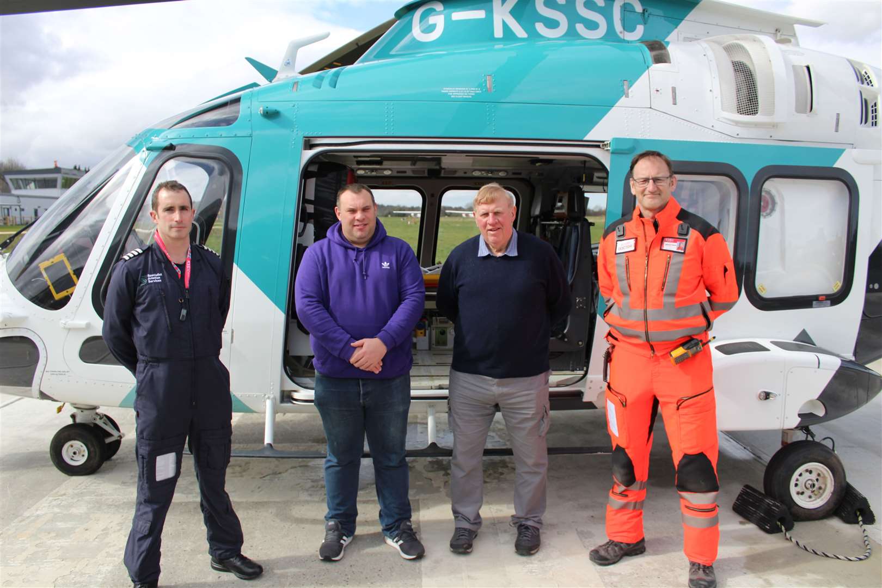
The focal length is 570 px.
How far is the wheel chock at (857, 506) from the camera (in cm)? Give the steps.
Endpoints: (849, 482), (849, 524)
True size ≈ 25.2 cm
Size in the image = 524 - 482 = 42 px
Depth = focal length × true size / size in the image = 570 × 25.2 / 42 = 342.0 cm
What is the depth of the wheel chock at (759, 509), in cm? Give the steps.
Endpoints: (737, 495), (791, 529)
True size ≈ 37.8 cm
Size in the image = √((791 - 737)² + (529 - 495)²) = 64 px
Depth = focal length × true size / size in the image = 570 × 37.8 / 64 = 336.7 cm
